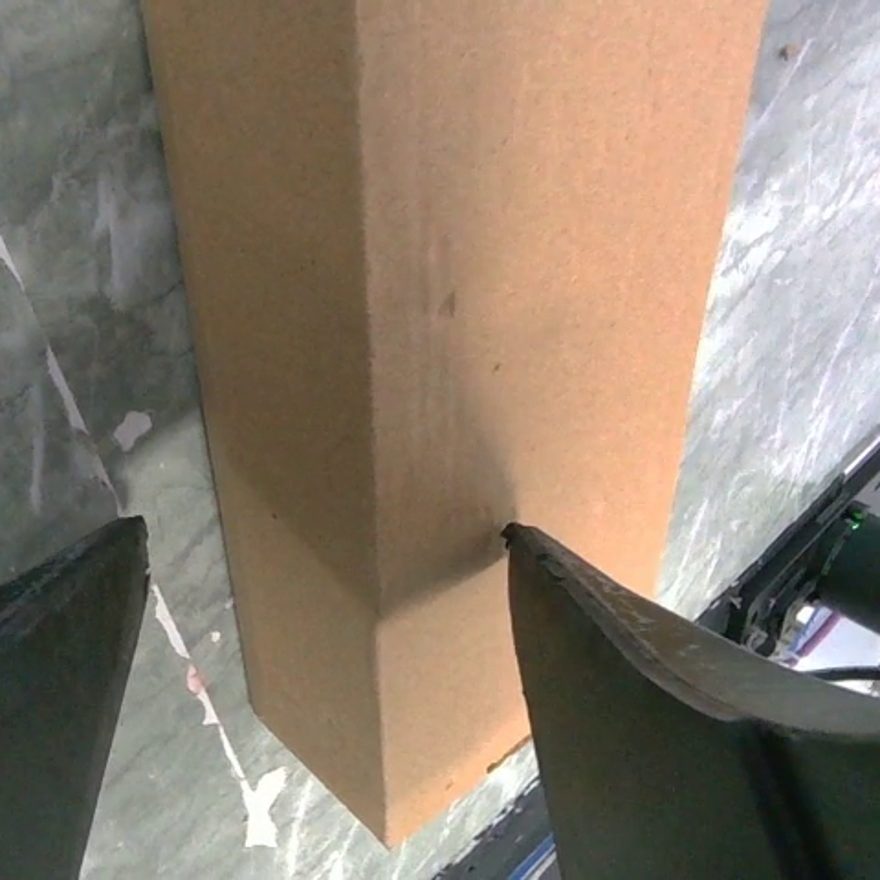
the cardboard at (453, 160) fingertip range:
7.3 centimetres
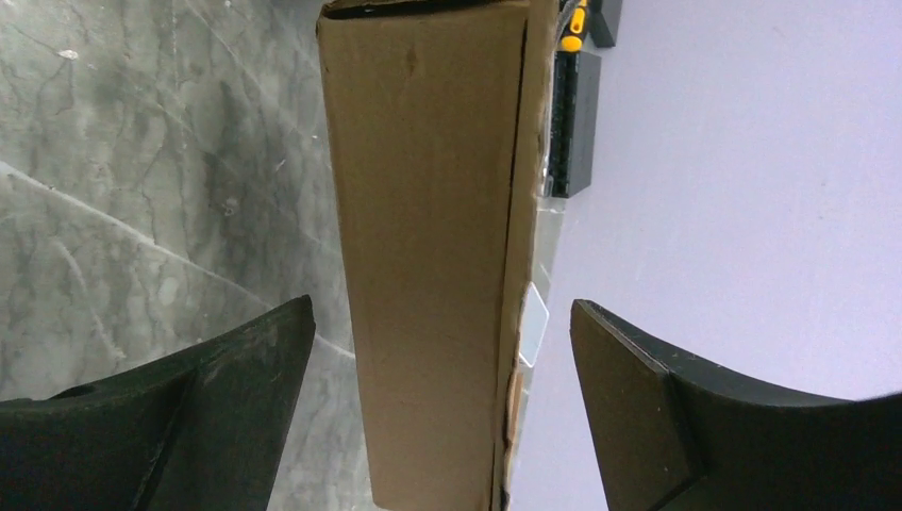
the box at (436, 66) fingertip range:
7.8 centimetres
